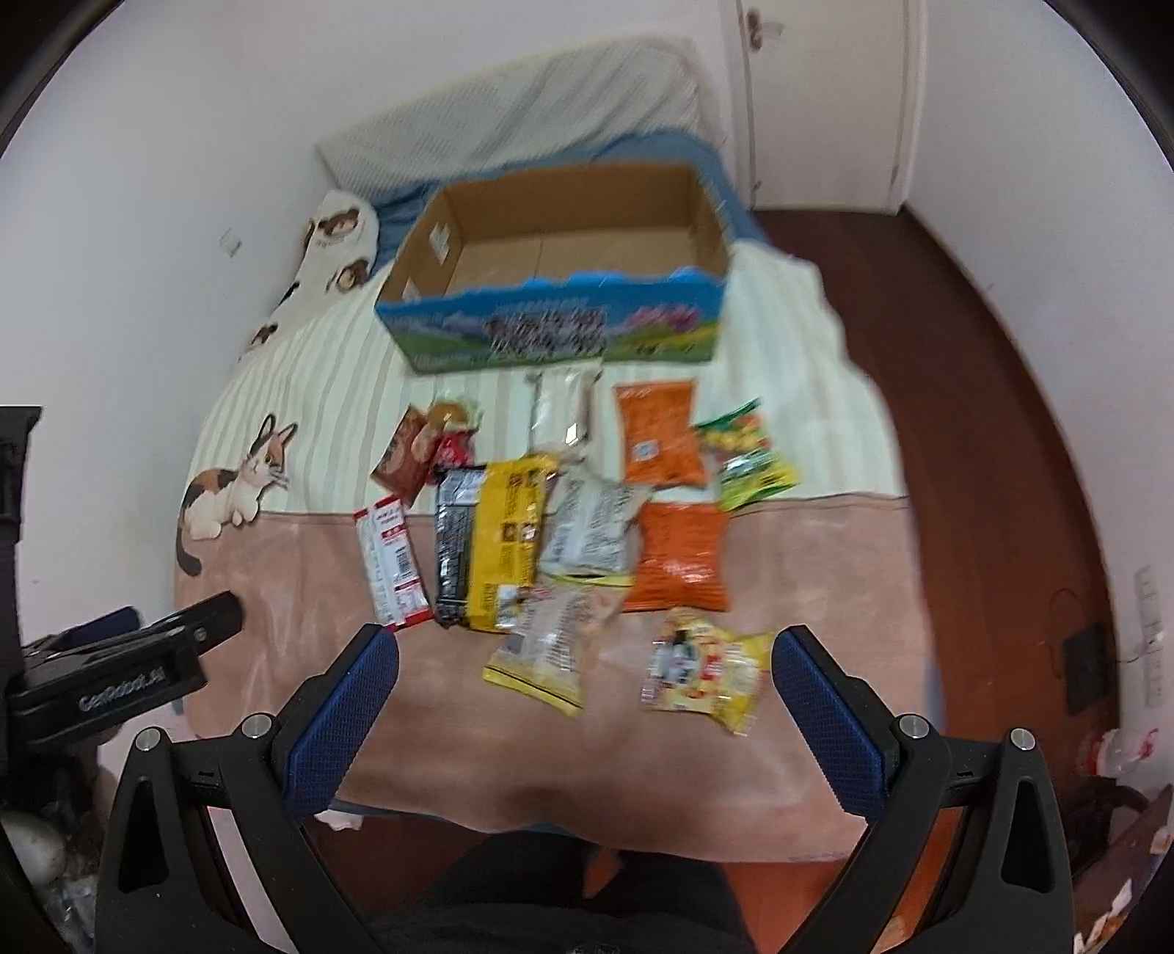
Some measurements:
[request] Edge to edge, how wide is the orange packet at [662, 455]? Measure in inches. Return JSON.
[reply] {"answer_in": 2.6}
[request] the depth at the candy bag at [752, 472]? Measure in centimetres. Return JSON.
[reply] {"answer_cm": 37.1}
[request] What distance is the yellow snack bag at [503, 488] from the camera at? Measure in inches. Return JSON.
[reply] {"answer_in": 15.8}
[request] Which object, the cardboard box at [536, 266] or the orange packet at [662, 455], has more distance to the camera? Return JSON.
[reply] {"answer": "cardboard box"}
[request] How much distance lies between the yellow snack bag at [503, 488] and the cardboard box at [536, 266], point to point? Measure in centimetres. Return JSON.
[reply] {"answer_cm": 31.3}
